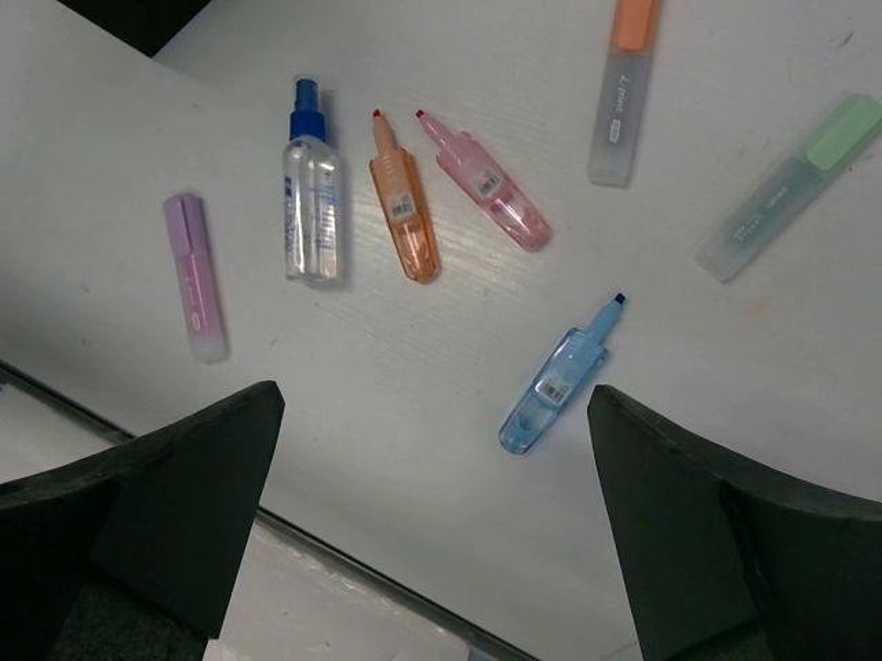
Give your best guess for how wide the pink highlighter near 463,159 is.
Answer:
25 mm
I'm curious how wide the orange marker near 393,168 is.
Answer:
28 mm
Longest side of the pink highlighter near 463,159 — how long?
Answer:
115 mm
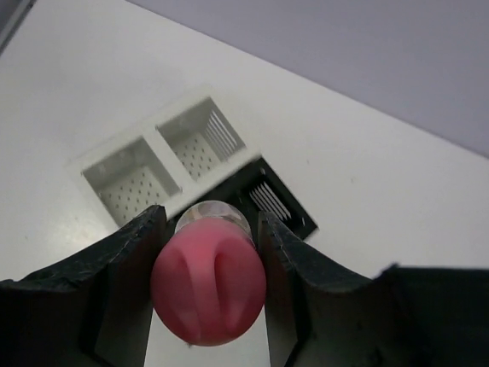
Give your best guess for how wide the pink cap is.
Answer:
36 mm
